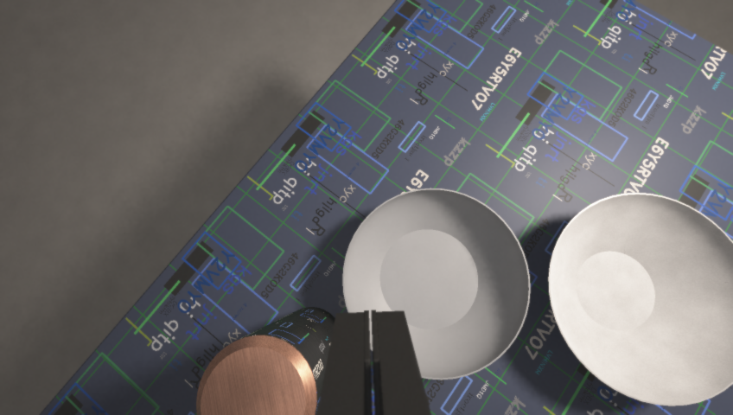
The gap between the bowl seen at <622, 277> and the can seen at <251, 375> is 15.5 cm.
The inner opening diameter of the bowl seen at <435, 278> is 13.6 cm.
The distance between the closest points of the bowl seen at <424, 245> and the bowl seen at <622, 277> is 1.2 cm.
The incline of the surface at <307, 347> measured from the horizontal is 90 deg.
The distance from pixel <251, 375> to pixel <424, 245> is 17.3 cm.
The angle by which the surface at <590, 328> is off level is 35 deg.
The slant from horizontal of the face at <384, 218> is 48 deg.
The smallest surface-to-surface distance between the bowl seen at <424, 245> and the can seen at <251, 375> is 1.4 cm.
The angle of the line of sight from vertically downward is 11 deg.
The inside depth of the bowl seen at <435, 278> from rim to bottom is 3.0 cm.
